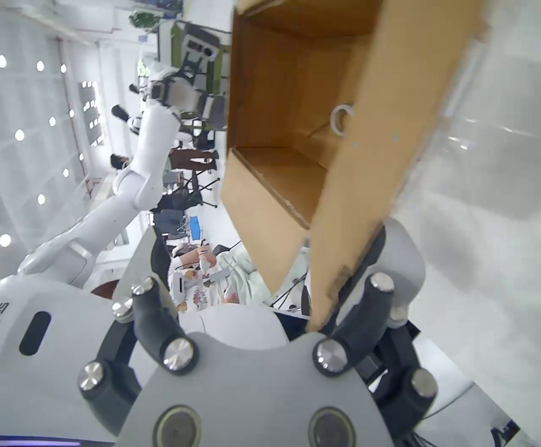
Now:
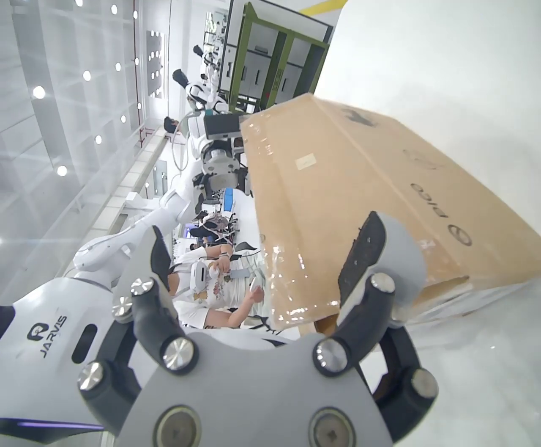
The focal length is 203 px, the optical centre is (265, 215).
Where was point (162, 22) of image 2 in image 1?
[92, 72]
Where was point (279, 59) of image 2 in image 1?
[213, 75]
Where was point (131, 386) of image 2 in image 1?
on the gripper
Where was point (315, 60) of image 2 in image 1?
hidden
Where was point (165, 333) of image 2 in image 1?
on the gripper
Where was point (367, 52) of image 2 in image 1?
hidden
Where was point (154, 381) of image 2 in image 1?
on the gripper
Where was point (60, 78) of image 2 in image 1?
out of view
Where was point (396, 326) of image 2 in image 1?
on the gripper
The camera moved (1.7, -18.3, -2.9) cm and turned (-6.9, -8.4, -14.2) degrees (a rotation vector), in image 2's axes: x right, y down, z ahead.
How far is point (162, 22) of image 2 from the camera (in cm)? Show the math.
Match in image 1: (92, 72)
Lens distortion: too large to triangulate
Depth by eye ≈ 476.5 cm
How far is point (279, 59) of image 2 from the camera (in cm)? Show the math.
Match in image 1: (213, 75)
Lens distortion: too large to triangulate
Depth by eye ≈ 149.1 cm
